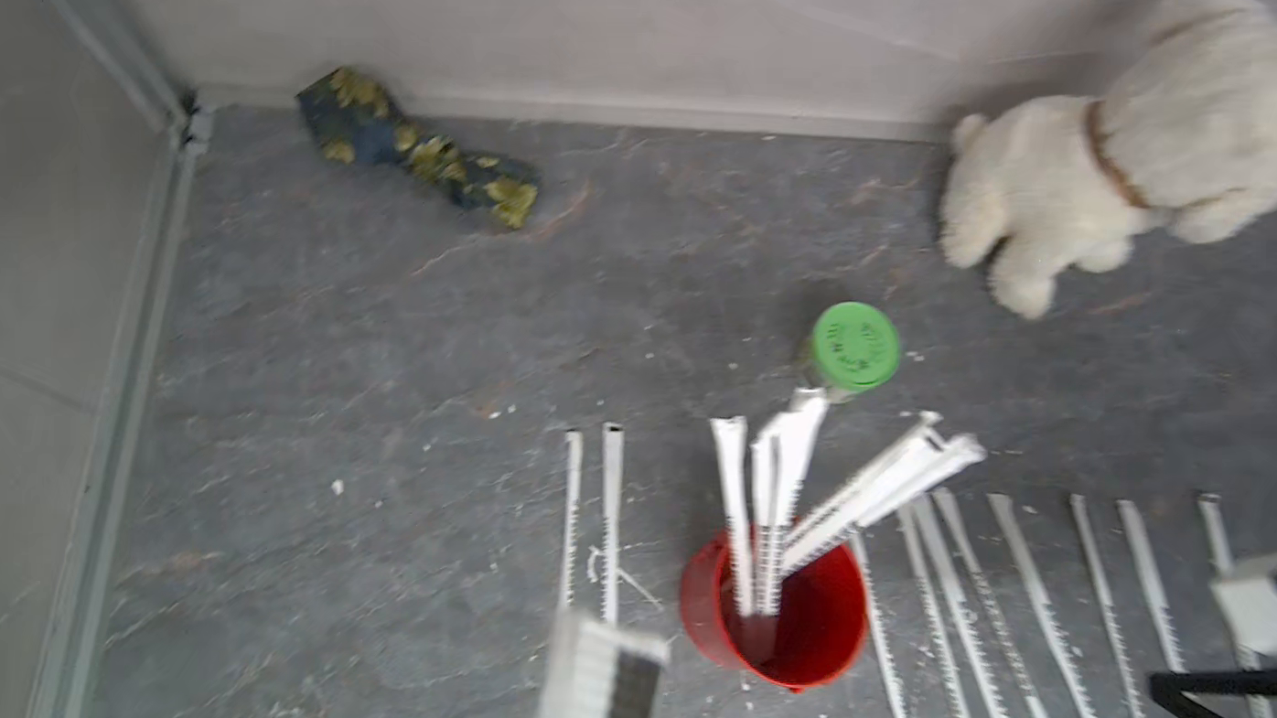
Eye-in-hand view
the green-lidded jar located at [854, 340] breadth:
0.08m
